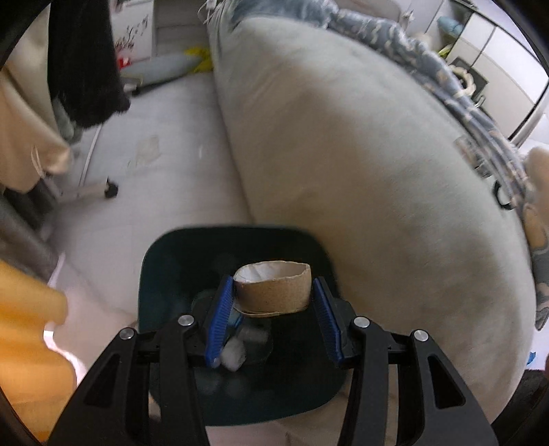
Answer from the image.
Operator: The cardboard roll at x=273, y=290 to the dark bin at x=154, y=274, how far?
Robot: My estimate is 17.6 cm.
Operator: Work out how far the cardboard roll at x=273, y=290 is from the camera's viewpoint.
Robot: The cardboard roll at x=273, y=290 sits about 9.8 cm away.
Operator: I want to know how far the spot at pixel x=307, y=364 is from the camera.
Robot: That's 26.9 cm.
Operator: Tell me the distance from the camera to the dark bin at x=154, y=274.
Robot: Looks like 20.9 cm.
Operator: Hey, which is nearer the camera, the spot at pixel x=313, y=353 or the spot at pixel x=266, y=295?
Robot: That would be the spot at pixel x=266, y=295.
